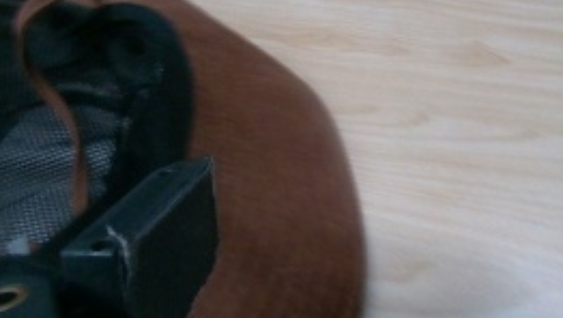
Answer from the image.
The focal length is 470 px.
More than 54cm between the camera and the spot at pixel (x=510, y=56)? nope
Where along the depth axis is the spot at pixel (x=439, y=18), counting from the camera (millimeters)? That's 335mm.
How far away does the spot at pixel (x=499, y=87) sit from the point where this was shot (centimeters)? The spot at pixel (x=499, y=87) sits about 28.5cm away.
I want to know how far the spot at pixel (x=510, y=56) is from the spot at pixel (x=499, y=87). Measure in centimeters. Somewhere around 3.1cm.
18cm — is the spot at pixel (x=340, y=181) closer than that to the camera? nope
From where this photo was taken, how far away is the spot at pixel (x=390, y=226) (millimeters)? Its depth is about 238mm.
